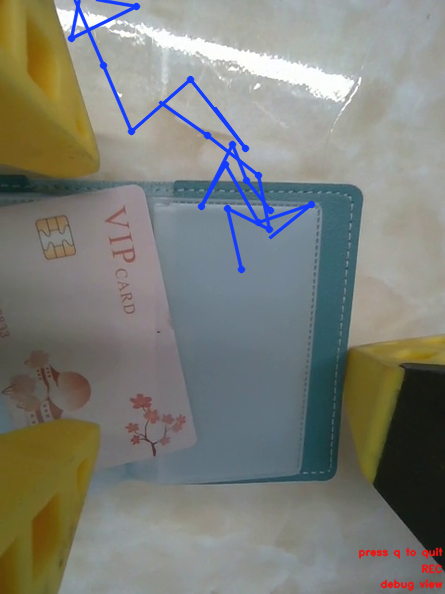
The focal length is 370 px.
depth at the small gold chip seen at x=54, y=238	4.0 in
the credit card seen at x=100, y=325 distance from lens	4.3 in
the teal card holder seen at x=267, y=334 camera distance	5.1 in
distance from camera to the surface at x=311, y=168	4.8 in
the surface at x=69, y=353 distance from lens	4.3 in
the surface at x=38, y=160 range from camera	3.3 in
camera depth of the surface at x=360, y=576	6.5 in
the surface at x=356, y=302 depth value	5.3 in
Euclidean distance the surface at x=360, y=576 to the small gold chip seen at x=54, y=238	7.6 in
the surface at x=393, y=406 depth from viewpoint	3.6 in
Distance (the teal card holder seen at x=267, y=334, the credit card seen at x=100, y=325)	2.2 in
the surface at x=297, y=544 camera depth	6.1 in
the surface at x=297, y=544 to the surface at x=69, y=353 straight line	5.0 in
